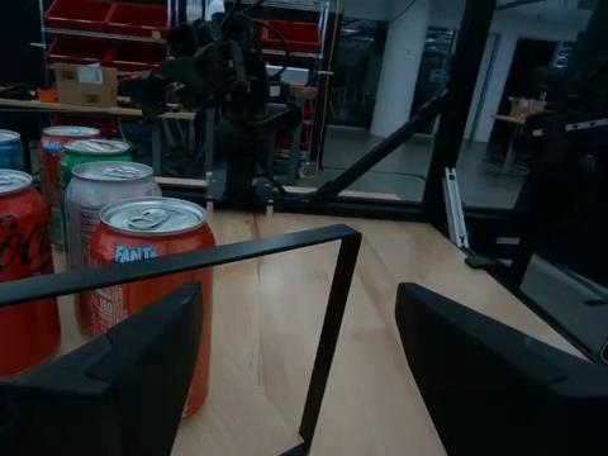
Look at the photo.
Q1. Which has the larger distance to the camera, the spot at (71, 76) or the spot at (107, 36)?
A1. The spot at (107, 36)

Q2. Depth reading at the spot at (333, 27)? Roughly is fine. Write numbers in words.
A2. Three hundred ninety-seven centimetres

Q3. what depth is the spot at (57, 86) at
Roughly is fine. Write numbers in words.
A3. Two hundred fifty-nine centimetres

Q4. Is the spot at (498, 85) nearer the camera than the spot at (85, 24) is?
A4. Nope

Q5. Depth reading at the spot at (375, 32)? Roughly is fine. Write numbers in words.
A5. Four hundred ninety-seven centimetres

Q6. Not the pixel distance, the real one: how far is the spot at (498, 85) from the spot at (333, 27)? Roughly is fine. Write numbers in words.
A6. Two hundred ten centimetres

